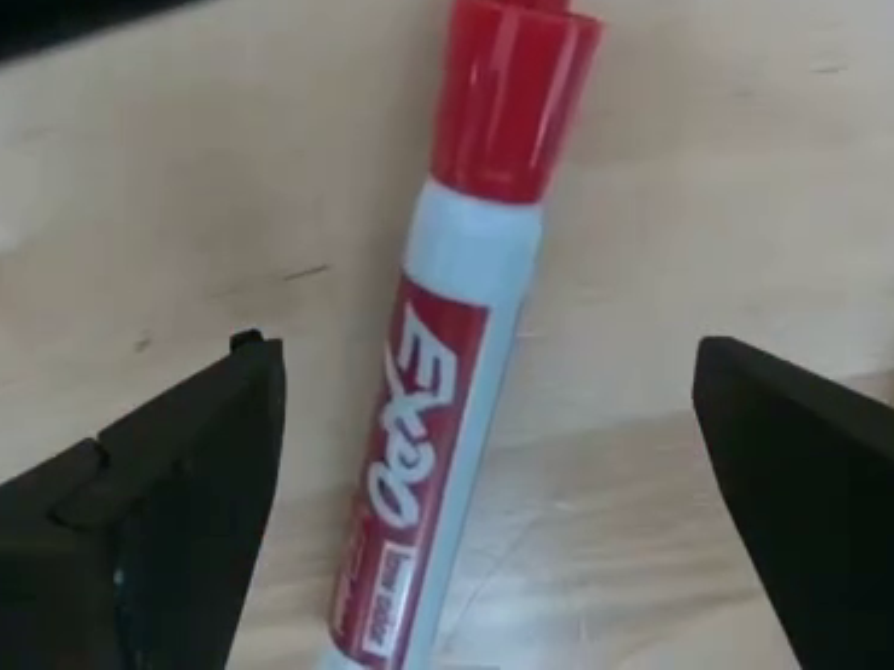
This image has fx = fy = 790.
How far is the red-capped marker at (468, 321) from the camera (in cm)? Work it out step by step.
Actual size: about 1.6 cm
Edges: (395, 303), (515, 333)
Size in pixels = sqrt((515 - 395)^2 + (333 - 303)^2) = 124 px
Distance from the camera = focal length * actual size / size in pixels = 790 * 1.6 / 124 = 10.2 cm
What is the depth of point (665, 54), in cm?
10.6
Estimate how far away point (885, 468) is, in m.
0.07
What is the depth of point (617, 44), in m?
0.10
